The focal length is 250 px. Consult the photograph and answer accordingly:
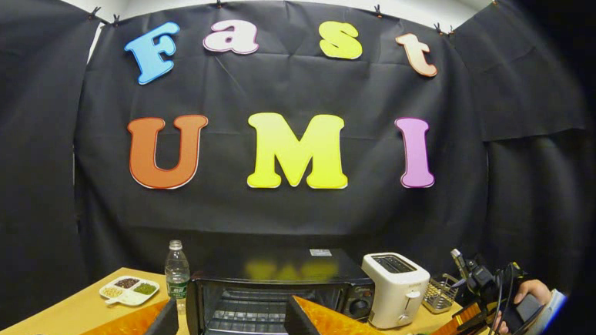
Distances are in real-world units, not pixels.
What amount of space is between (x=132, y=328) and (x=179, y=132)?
0.787 meters

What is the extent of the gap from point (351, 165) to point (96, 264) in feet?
3.395

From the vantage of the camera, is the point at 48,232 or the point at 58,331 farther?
the point at 48,232

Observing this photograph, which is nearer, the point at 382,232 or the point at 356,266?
the point at 356,266

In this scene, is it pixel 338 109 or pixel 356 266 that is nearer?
pixel 356 266

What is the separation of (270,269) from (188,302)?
0.156 metres

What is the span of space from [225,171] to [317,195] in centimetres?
30.2

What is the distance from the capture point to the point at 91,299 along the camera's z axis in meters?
0.359

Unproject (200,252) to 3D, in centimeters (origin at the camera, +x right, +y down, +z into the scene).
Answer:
(-30.0, 30.6, 68.7)

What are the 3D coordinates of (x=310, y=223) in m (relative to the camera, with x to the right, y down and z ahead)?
(0.043, 0.193, 0.741)

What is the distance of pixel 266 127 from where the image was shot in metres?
0.785

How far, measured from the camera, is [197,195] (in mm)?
721

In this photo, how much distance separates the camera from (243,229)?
2.330 ft

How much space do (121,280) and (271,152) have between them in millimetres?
640

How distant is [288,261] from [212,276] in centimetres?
15.4

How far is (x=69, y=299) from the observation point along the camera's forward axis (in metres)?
0.321

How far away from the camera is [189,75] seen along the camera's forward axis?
2.594 ft

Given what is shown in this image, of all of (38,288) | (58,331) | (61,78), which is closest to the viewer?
(58,331)

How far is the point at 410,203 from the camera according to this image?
2.606 ft

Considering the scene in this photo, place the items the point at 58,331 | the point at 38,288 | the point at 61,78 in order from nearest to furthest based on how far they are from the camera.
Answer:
the point at 58,331
the point at 38,288
the point at 61,78

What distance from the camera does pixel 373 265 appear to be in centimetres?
49.7

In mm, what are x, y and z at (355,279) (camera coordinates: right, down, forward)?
(102, 197, 352)

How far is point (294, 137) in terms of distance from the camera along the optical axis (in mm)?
792
